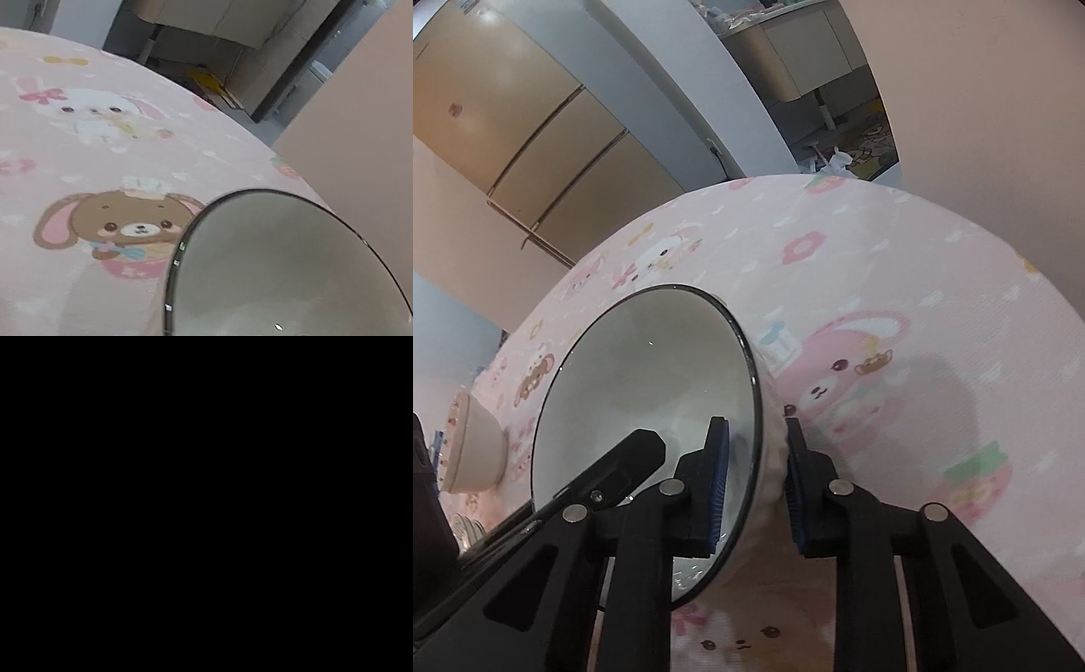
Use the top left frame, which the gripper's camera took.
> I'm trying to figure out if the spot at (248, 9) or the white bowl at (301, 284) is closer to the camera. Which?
It looks like the white bowl at (301, 284) is nearer.
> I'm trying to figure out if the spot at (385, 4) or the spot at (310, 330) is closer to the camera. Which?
It looks like the spot at (310, 330) is nearer.
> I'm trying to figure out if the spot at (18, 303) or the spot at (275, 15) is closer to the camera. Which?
It looks like the spot at (18, 303) is nearer.
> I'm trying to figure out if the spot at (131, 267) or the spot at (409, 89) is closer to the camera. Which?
It looks like the spot at (131, 267) is nearer.
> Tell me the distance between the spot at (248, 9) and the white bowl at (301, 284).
162.9 cm or so.
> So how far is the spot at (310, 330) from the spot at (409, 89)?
~30.5 cm
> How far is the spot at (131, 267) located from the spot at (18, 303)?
roughly 5.2 cm
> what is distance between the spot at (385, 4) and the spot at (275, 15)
About 157.4 cm, straight-line.
